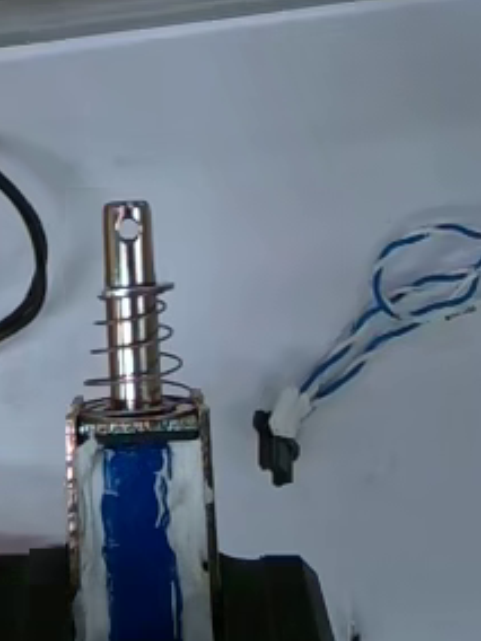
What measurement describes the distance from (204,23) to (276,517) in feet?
0.332

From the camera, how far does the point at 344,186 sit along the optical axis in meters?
0.166

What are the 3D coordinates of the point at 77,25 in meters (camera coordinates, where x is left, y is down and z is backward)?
(0.028, -0.050, -0.145)

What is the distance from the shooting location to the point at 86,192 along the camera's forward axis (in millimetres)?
159

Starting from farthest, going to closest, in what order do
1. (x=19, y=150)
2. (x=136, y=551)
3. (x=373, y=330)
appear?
(x=373, y=330) → (x=19, y=150) → (x=136, y=551)

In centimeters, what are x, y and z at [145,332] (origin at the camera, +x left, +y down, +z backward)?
(1.1, 0.1, -10.1)

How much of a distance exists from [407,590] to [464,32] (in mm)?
117

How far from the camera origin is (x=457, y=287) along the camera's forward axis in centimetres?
17.9

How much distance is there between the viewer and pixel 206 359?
0.176m

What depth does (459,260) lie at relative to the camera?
17.6cm

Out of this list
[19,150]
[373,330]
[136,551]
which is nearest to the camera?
[136,551]

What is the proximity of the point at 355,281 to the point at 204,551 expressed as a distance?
8.5cm

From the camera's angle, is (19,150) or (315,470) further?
(315,470)

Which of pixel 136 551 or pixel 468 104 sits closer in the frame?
pixel 136 551

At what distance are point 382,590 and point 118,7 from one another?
13.4 cm

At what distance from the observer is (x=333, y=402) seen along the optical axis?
18.4cm

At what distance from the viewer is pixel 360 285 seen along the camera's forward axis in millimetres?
175

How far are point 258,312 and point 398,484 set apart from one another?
0.049m

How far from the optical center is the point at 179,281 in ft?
0.552

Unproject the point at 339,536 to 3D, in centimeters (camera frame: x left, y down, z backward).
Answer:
(-2.0, 4.4, -19.6)

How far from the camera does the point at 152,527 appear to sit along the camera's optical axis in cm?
9.9

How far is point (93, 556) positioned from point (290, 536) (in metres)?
0.100

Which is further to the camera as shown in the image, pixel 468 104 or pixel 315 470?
pixel 315 470
